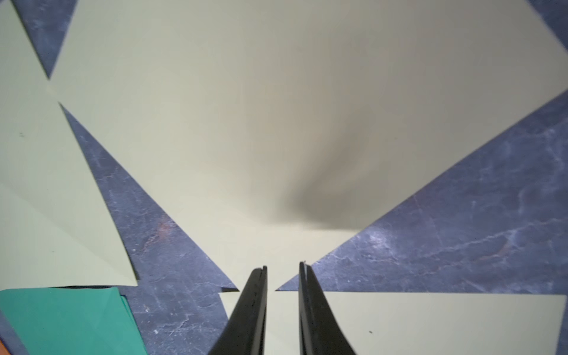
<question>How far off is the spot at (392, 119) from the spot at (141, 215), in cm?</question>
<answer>16.7 cm</answer>
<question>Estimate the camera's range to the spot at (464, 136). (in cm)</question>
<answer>8.9 cm</answer>
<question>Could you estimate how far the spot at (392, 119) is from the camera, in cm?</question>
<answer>9.3 cm</answer>
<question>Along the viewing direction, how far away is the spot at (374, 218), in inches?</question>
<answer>4.2 in</answer>
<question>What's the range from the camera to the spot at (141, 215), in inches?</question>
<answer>5.6 in</answer>
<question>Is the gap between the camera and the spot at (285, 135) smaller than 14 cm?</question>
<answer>yes</answer>
